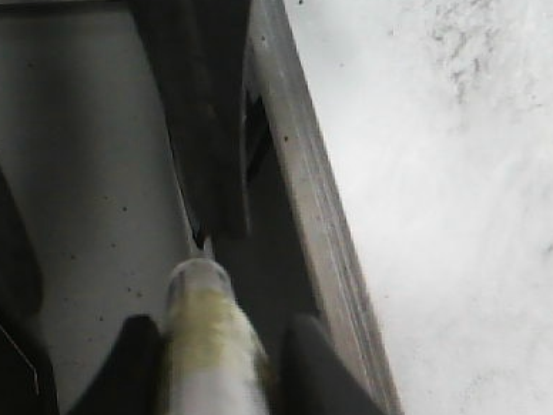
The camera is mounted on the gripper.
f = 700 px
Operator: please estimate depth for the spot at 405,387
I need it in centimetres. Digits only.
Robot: 24.8
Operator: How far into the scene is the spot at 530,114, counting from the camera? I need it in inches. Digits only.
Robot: 9.4
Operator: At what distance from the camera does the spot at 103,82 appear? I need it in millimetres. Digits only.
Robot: 1261
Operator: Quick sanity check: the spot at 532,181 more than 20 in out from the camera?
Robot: no
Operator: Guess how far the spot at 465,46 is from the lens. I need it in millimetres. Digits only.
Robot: 255
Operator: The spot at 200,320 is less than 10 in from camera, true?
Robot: yes
